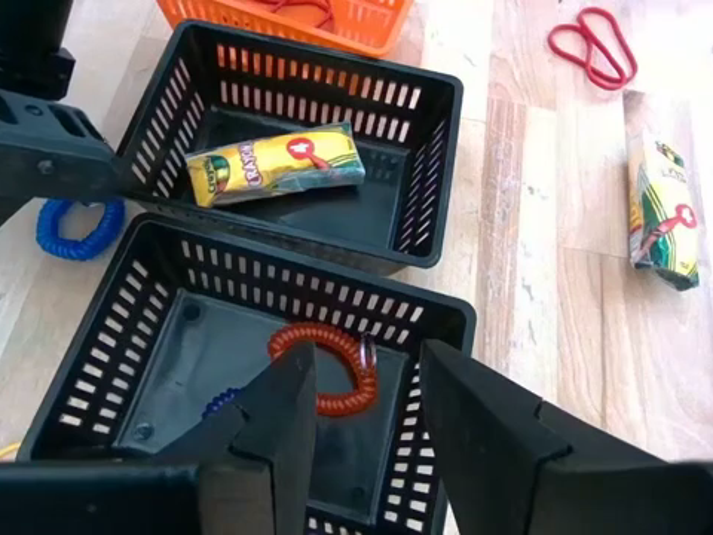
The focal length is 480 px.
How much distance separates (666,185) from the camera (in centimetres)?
28.5

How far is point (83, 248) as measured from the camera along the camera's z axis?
24.2cm

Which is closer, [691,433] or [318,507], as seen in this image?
[318,507]

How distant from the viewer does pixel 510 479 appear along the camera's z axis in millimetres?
67

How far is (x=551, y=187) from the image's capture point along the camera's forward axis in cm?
30.7

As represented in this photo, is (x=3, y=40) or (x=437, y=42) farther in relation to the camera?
(x=437, y=42)

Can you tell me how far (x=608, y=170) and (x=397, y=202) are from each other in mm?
143

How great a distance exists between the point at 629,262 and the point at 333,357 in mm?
185

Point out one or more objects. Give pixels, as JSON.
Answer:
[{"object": "red coil", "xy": [326, 366]}]

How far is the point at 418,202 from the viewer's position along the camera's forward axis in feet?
0.852

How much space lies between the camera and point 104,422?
0.205 m

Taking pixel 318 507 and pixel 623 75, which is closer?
pixel 318 507

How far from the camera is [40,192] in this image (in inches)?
5.96

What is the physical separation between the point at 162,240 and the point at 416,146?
157 mm

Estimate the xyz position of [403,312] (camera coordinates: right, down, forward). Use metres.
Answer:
(0.021, 0.021, 0.222)

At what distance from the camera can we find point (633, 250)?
0.284 m

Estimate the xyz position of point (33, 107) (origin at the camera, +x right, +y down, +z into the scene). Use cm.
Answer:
(-10.9, -5.4, 15.4)

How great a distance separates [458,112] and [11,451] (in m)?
0.272
